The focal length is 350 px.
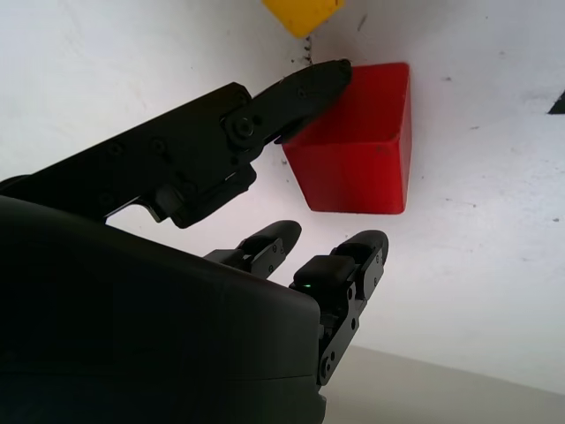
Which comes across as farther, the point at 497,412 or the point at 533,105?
the point at 497,412

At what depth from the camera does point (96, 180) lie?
0.236 ft

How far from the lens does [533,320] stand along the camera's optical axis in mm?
331

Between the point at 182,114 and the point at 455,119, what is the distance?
0.134 metres

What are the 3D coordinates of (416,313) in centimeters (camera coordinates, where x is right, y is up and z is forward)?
(14.2, -11.3, 38.9)

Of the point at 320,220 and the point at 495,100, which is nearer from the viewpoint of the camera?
the point at 495,100

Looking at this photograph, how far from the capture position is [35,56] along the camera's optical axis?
20.0 centimetres

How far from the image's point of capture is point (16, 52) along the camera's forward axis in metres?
0.203

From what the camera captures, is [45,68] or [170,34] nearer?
[170,34]

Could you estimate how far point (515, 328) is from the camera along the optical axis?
1.166 feet

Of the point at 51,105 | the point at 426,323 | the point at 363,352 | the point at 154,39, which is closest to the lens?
the point at 154,39

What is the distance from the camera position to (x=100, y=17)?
6.52 inches

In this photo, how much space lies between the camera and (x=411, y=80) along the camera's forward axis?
0.152 metres

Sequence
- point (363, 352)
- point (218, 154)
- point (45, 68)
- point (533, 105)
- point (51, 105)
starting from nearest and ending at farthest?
1. point (218, 154)
2. point (533, 105)
3. point (45, 68)
4. point (51, 105)
5. point (363, 352)

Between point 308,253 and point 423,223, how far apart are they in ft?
0.393

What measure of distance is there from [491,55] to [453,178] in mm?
78

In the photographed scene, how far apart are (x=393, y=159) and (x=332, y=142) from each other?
22 millimetres

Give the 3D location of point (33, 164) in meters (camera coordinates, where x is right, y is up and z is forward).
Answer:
(-0.241, 0.045, 0.324)

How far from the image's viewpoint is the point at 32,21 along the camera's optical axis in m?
0.179

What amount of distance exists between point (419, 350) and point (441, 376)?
128mm

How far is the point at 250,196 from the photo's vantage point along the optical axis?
0.273m

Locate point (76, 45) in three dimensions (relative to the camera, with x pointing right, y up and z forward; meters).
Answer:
(-0.115, 0.090, 0.185)

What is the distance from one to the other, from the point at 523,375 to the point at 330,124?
55.0 centimetres
